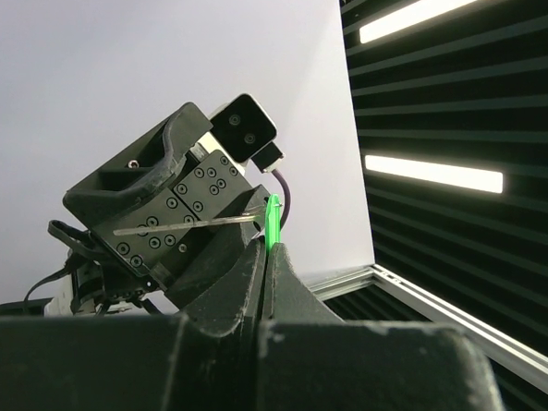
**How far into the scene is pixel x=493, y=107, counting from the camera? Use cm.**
167.7

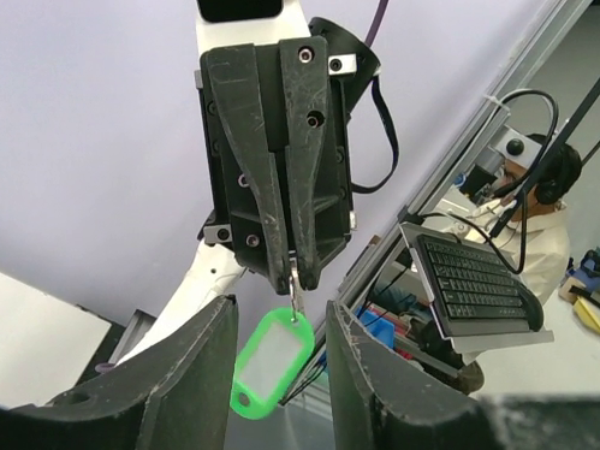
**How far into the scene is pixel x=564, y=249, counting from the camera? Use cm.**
145.5

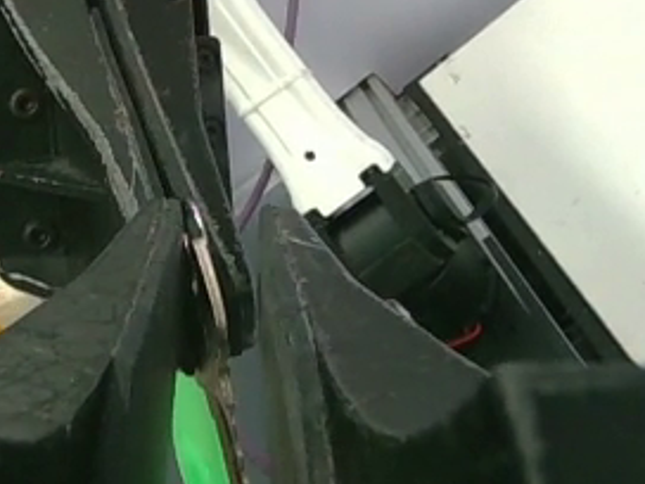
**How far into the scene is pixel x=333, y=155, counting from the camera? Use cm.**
58.4

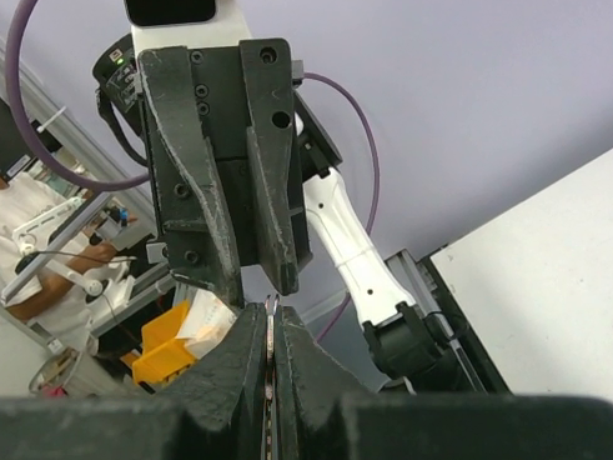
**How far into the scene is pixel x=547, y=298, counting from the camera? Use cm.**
65.3

